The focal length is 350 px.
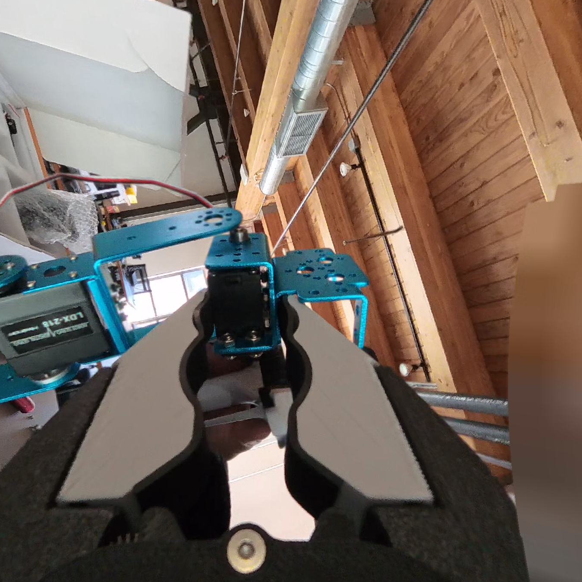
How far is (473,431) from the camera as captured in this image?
2185 mm

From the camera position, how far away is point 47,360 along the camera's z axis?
0.445 ft

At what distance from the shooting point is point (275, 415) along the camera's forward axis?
18.1 centimetres

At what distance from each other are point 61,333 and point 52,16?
1.222 ft

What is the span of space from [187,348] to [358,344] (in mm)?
79

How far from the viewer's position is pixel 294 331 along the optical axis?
0.380ft

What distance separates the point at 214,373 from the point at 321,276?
117 mm

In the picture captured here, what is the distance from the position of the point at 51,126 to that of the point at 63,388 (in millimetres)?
681

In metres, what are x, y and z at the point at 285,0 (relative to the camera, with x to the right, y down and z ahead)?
(-0.080, -2.351, 3.133)

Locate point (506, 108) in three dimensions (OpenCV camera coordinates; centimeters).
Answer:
(123.8, -104.2, 232.7)

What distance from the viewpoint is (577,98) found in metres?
1.77

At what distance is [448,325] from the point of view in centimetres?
279.7

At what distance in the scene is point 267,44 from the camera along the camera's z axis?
4718 millimetres

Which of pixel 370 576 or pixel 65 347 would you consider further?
pixel 65 347

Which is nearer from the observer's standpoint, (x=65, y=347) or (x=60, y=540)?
(x=60, y=540)

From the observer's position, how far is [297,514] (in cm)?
294.3

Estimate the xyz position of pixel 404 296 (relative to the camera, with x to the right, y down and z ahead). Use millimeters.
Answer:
(1054, 83, 3453)

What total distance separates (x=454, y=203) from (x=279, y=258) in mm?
2973

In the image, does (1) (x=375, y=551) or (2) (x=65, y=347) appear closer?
(1) (x=375, y=551)

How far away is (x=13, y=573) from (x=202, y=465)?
3.4cm

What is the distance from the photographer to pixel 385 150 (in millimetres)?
2984
